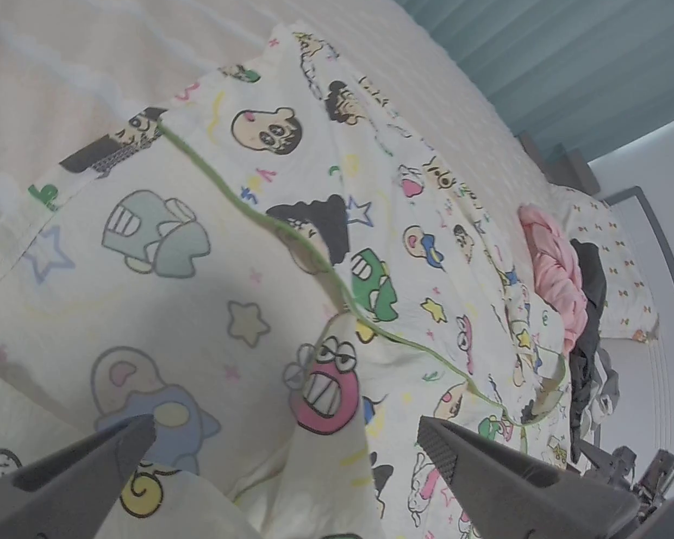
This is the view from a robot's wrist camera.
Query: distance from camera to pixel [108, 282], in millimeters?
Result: 86 millimeters
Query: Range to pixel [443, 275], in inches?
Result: 9.2 inches
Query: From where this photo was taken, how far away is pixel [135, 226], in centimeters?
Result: 10.1 centimeters
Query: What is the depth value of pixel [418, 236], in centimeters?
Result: 22.7 centimeters
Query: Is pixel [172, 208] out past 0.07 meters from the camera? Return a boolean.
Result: True
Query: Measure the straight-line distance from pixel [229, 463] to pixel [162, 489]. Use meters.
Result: 0.029 meters
